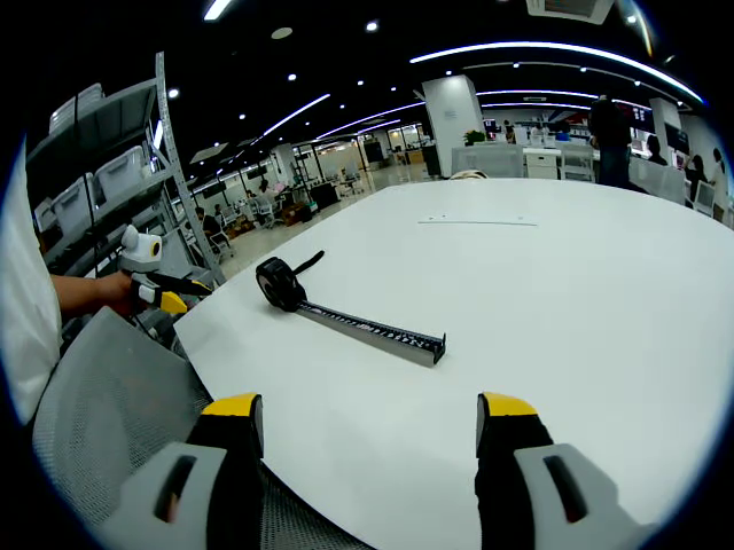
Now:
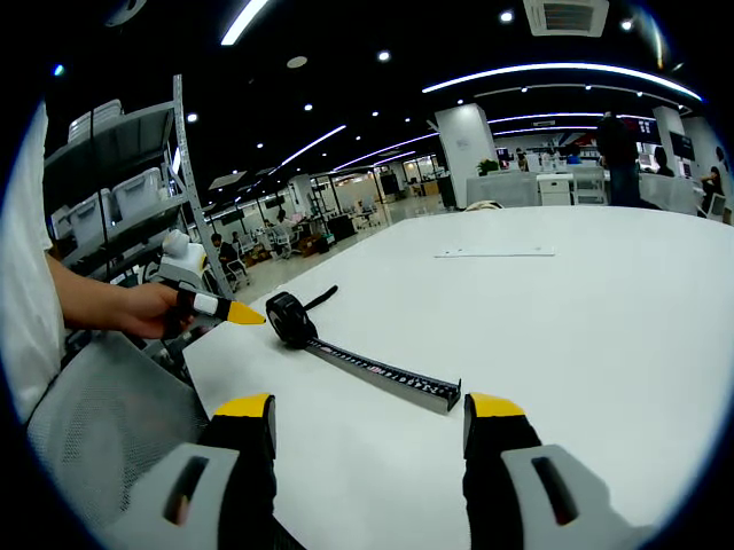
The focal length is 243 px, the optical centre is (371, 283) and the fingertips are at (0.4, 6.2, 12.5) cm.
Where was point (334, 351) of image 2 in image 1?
[323, 312]
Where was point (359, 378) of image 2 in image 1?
[349, 336]
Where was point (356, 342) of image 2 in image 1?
[344, 302]
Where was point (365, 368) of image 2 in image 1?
[354, 326]
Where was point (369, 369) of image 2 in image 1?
[359, 327]
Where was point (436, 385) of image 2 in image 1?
[422, 340]
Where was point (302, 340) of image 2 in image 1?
[292, 304]
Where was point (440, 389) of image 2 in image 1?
[426, 343]
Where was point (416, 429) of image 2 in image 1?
[406, 384]
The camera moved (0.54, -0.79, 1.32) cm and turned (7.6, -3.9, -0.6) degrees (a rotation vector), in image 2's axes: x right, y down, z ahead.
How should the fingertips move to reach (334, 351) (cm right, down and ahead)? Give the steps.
Same point in image 1: (323, 312)
Lens distortion: small
With the camera's turn undone = (323, 312) rotated by (-7.6, 3.9, 0.6) degrees = (339, 344)
Disparity in y = 344 - 351 = -7 px, too small to triangulate
Depth: about 32.7 cm
Right of the camera: about -5.1 cm
Down from the camera: about 9.4 cm
From the fingertips = (right, down, depth) - fingertips = (-5.1, 9.4, 32.7) - (0.4, 6.2, 12.5) = (-5.5, 3.2, 20.2) cm
Between the fingers? no
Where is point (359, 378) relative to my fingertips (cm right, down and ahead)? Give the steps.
Same point in image 1: (349, 336)
Lens distortion: small
With the camera's turn undone = (349, 336) rotated by (-7.6, 3.9, 0.6) degrees = (364, 371)
Disparity in y = 371 - 378 = -7 px, too small to triangulate
Depth: about 27.2 cm
Right of the camera: about -1.4 cm
Down from the camera: about 11.3 cm
From the fingertips = (right, down, depth) - fingertips = (-1.4, 11.3, 27.2) - (0.4, 6.2, 12.5) = (-1.8, 5.1, 14.7) cm
Between the fingers? no
